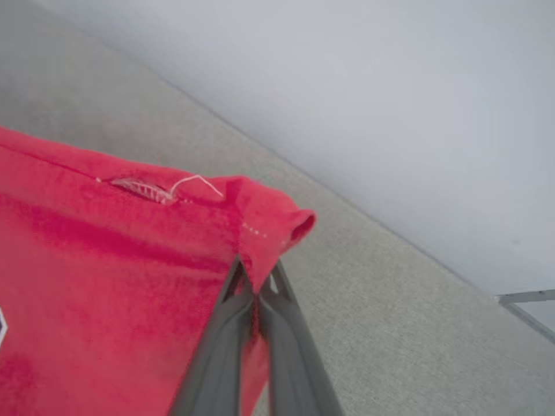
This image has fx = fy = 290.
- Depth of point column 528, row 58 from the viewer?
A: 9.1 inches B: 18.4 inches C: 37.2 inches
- A
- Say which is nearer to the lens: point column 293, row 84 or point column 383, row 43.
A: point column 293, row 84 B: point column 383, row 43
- B
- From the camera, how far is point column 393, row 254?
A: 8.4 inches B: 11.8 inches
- B
